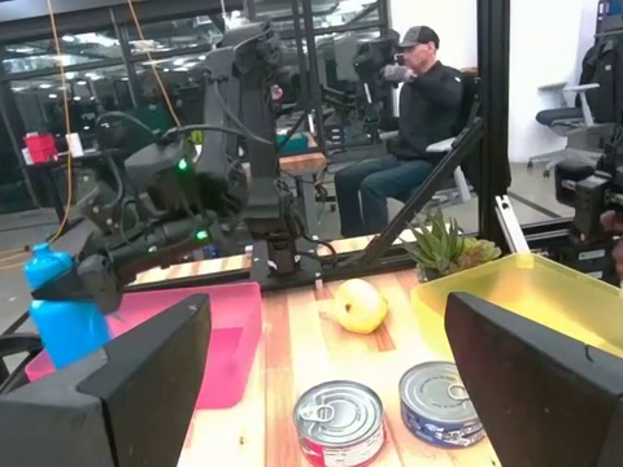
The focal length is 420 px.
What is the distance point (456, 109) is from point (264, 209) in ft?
5.46

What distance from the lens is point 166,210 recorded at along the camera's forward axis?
1.488ft

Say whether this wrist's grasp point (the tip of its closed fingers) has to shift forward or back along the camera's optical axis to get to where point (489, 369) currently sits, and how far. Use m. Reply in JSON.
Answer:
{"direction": "back", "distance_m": 0.021}

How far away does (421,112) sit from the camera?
81.69 inches

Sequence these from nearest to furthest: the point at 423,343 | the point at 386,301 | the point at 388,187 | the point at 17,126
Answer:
the point at 423,343 < the point at 386,301 < the point at 388,187 < the point at 17,126

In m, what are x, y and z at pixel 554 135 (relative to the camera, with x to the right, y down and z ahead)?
(2.197, -0.887, 3.856)

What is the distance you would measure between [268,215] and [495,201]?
0.37 m

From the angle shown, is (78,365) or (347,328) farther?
(347,328)

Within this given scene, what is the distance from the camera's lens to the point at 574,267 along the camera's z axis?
749mm

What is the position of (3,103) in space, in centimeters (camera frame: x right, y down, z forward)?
(-303.3, -128.5, 400.1)

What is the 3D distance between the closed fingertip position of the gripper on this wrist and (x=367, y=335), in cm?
47.2

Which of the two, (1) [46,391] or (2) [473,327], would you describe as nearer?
(1) [46,391]

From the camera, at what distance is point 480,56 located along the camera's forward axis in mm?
638

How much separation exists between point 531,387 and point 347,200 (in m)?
2.24

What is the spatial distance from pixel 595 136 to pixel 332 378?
160.24 inches

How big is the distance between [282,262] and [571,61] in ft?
13.32

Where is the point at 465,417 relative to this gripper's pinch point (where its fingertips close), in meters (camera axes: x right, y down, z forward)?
(0.130, 0.143, 0.266)

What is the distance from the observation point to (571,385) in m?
0.07

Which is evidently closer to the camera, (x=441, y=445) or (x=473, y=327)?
(x=473, y=327)

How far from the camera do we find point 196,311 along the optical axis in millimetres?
91

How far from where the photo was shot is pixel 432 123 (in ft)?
6.81

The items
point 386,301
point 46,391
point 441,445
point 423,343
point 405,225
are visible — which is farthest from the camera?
point 405,225

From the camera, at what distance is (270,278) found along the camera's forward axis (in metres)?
0.72

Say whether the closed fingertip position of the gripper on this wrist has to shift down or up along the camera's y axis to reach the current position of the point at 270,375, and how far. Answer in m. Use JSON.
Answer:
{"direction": "down", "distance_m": 0.153}

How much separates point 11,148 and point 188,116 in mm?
1935

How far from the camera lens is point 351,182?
2.26 metres

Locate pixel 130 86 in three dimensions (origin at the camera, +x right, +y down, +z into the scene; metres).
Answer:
(-1.789, -1.454, 4.080)
